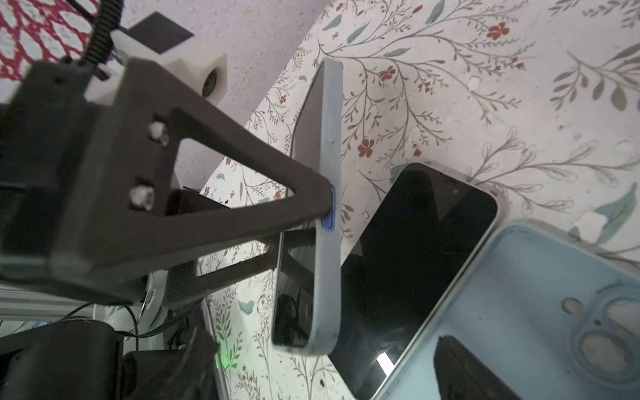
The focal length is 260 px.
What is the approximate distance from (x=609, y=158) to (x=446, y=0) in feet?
0.613

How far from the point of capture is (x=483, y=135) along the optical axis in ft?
0.568

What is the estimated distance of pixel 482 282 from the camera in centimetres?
14.1

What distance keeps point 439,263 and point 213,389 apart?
242 mm

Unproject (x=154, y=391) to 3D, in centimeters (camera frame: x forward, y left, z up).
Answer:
(6.7, 4.3, -4.7)

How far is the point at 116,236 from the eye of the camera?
0.208 feet

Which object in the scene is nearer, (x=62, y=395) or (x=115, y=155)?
(x=115, y=155)

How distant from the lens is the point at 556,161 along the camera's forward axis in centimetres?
14.2

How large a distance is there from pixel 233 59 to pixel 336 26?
0.180 metres

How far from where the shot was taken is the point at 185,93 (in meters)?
0.088

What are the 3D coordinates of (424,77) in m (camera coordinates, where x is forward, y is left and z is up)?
(0.221, -0.091, 0.099)

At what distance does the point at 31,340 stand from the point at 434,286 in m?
0.281

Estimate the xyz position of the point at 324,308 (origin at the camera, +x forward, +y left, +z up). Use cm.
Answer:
(9.9, -0.2, -4.0)

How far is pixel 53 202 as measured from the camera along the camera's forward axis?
0.210 ft

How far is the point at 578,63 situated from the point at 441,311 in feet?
0.532

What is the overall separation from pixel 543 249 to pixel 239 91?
17.80 inches

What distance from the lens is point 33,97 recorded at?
0.078 m

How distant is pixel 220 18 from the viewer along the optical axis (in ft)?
1.262

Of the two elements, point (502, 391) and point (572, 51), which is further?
point (572, 51)

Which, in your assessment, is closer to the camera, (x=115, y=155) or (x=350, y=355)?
(x=115, y=155)

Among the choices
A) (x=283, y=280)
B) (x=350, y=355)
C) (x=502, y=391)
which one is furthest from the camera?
(x=350, y=355)

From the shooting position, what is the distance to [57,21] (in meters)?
0.315

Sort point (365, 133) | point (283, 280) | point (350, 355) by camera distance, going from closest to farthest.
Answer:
point (283, 280), point (350, 355), point (365, 133)
